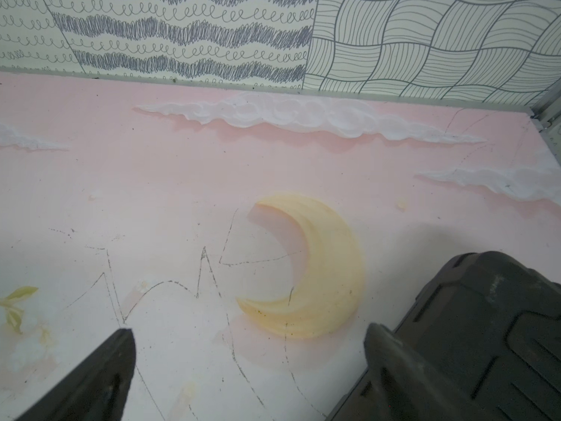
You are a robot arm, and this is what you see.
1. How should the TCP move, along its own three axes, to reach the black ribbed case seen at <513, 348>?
right by 6.7 inches, down by 2.5 inches and forward by 1.7 inches
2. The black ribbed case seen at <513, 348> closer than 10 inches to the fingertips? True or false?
true
